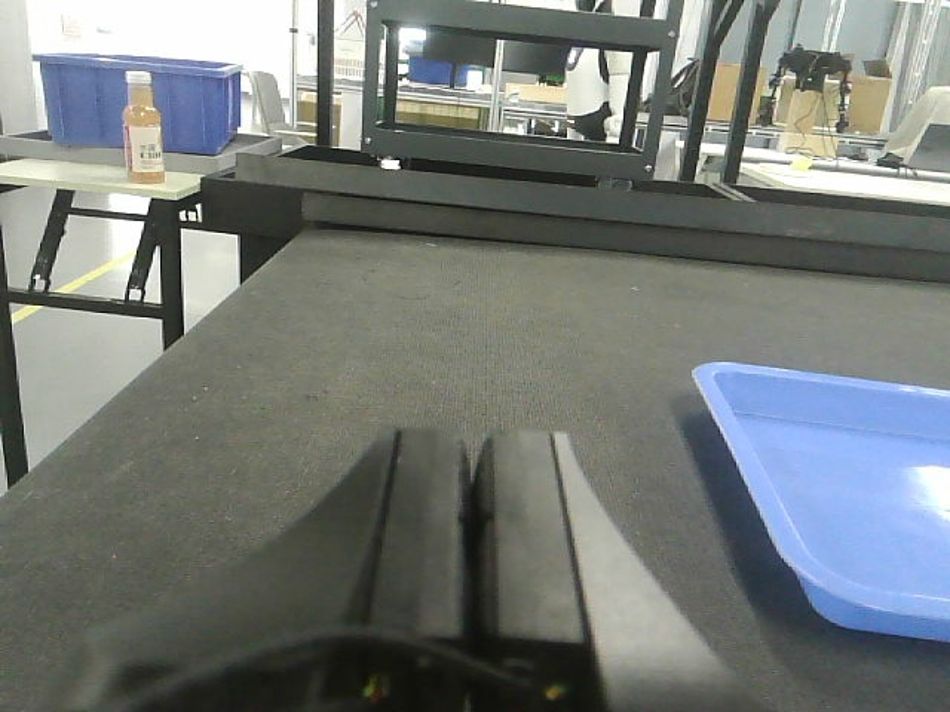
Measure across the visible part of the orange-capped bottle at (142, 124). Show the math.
Real size ≈ 19.4 cm
Endpoints: (141, 71), (145, 182)
Apparent size = √((145 - 141)² + (182 - 71)²) = 111 px
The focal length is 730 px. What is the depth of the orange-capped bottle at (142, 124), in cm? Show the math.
Depth = focal length × real size / apparent size = 730 × 19.4 / 111 = 127.6 cm
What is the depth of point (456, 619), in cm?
7.3
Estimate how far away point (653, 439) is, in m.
0.491
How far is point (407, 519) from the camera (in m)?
0.087
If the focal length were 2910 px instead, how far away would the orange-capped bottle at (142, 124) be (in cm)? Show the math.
Depth = focal length × real size / apparent size = 2910 × 19.4 / 111 = 508.6 cm
